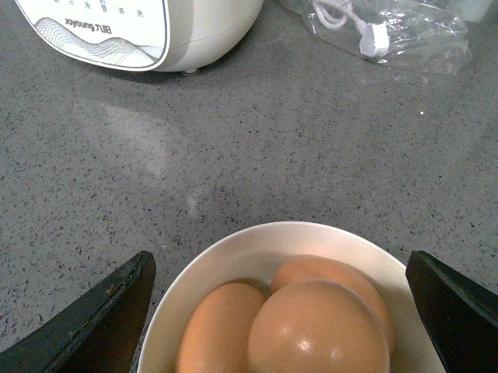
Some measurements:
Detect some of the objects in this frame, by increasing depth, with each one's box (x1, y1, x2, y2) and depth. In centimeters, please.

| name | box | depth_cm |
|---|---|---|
| brown egg | [247, 280, 390, 373] | 10.4 |
| brown egg | [176, 283, 265, 373] | 11.2 |
| brown egg | [270, 256, 397, 354] | 13.3 |
| white bowl | [138, 221, 445, 373] | 13.9 |
| white kitchen appliance | [16, 0, 263, 72] | 24.6 |
| clear plastic bag | [280, 0, 472, 75] | 30.8 |
| white power cable | [310, 0, 389, 57] | 31.4 |

